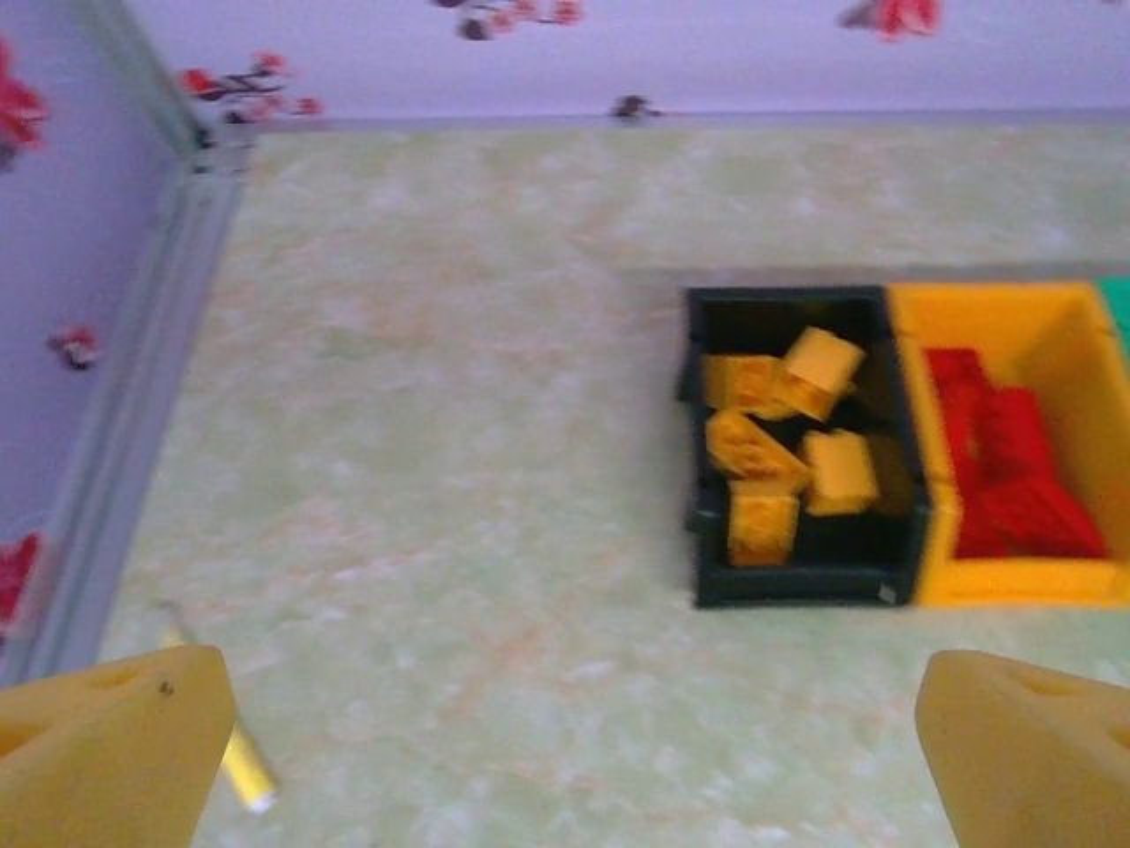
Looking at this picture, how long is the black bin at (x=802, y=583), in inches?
~7.1 inches
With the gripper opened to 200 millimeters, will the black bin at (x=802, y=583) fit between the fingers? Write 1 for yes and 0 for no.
1
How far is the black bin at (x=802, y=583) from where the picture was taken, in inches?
~14.8 inches
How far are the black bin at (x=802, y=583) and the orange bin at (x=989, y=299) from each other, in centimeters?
~20.2 centimeters
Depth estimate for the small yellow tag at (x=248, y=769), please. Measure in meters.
~0.378 meters
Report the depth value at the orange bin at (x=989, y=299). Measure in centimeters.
~40.4 centimeters
